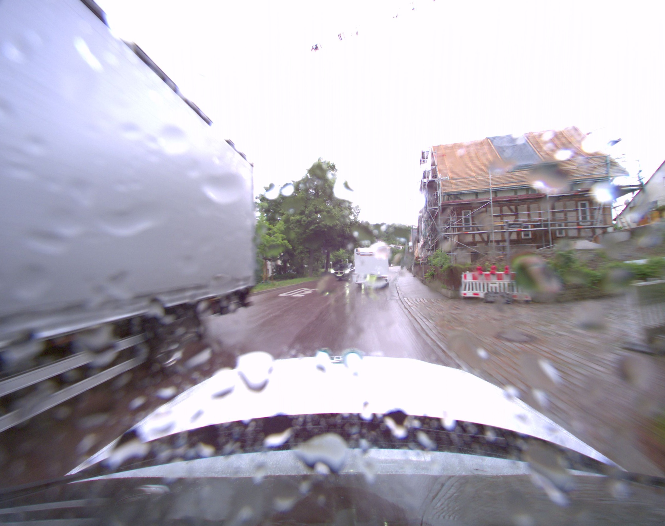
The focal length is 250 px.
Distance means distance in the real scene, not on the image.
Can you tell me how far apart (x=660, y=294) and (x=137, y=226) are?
811 centimetres

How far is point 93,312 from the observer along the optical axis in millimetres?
2353

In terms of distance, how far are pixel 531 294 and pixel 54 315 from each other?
11.0m

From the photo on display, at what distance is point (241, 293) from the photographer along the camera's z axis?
647 cm

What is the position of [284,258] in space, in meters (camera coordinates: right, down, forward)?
(-7.62, -0.39, 36.20)

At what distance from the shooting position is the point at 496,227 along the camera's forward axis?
17.1 metres

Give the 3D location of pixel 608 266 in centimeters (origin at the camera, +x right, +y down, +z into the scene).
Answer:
(1020, 17, 936)

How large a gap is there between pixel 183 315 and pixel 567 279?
11.2 metres

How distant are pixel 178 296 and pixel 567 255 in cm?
1373

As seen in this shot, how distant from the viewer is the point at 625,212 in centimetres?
3216

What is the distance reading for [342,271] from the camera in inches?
946

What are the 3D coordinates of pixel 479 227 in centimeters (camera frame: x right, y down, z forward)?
(987, -235, 1728)

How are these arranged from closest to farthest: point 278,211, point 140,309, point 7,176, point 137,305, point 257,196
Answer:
point 7,176 → point 137,305 → point 140,309 → point 257,196 → point 278,211

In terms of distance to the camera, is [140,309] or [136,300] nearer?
[136,300]

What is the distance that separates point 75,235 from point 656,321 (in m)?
7.82

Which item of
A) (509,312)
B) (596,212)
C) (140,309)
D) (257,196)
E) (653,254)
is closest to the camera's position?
(140,309)

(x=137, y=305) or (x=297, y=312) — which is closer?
(x=137, y=305)

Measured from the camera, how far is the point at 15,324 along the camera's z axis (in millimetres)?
1914

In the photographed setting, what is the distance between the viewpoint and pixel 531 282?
8.43 metres

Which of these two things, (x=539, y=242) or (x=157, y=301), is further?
(x=539, y=242)

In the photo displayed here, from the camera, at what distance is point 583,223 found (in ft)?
52.0

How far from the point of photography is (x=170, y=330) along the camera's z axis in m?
3.41

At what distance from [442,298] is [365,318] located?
250 inches
